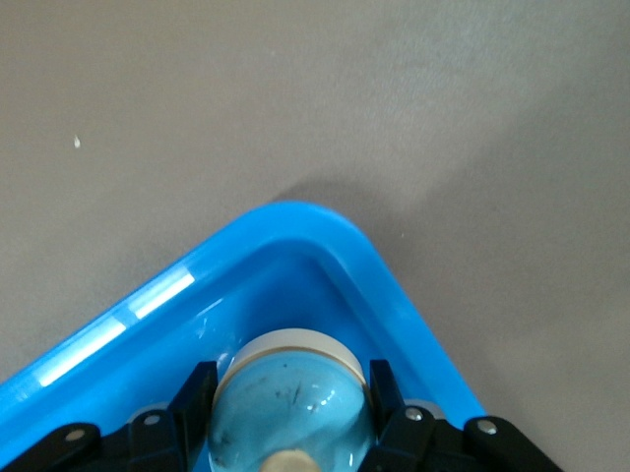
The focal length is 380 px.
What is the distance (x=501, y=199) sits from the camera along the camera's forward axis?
17.1 cm

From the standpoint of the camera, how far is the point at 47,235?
180 millimetres

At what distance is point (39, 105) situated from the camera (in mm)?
172

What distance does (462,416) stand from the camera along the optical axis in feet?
0.50

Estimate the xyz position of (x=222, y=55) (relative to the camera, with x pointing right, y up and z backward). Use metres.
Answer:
(-0.042, 0.080, -0.167)

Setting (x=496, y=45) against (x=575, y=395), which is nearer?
(x=496, y=45)

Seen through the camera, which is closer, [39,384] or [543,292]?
[39,384]

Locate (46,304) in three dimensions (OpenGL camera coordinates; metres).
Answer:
(-0.133, -0.033, -0.185)

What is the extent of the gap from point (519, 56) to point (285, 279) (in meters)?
0.14

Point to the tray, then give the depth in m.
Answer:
[296, 256], 0.170 m

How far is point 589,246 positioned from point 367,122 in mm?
116

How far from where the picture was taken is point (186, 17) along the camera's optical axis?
0.17 meters

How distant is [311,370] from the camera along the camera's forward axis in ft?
0.41

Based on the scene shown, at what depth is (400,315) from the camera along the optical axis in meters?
0.15

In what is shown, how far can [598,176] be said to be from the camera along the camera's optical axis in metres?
0.17

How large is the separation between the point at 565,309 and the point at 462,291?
0.05 meters

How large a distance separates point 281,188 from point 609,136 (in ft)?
0.48
